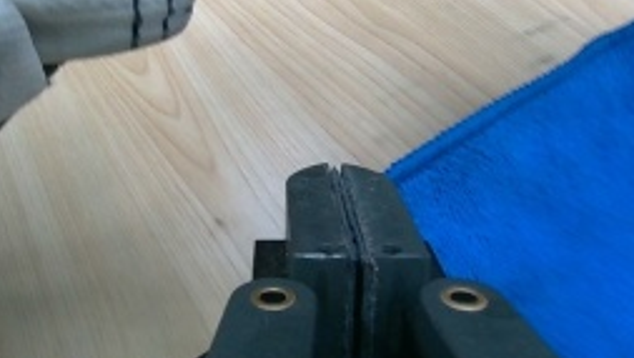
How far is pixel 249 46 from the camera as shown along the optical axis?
0.963ft

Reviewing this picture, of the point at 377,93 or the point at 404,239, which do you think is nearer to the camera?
the point at 404,239

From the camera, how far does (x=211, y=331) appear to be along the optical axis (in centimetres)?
19.1

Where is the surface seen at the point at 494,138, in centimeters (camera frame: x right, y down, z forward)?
(7.5, -1.7, 23.4)

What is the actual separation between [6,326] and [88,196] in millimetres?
62

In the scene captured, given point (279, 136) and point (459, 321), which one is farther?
point (279, 136)

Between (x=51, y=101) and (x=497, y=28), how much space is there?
0.24m

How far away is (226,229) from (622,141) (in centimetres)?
16.7

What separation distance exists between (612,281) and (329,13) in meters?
0.20

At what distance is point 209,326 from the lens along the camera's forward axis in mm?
193

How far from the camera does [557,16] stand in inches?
12.00

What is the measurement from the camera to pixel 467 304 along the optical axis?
7.2 cm

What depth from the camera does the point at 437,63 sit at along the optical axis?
281 mm

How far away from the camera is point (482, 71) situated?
0.28 metres

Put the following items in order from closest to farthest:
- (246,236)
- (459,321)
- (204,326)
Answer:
(459,321)
(204,326)
(246,236)

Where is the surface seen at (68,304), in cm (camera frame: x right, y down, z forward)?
(-9.3, 4.7, 19.8)

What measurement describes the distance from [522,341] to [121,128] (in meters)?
0.23

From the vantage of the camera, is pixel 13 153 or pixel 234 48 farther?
pixel 234 48

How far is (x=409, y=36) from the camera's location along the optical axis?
0.30 meters

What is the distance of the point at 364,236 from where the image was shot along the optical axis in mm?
85

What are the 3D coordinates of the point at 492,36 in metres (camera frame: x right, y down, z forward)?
(0.093, -0.076, 0.294)

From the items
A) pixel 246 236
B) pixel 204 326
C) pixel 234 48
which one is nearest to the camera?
pixel 204 326

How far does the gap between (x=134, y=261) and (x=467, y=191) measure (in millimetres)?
136
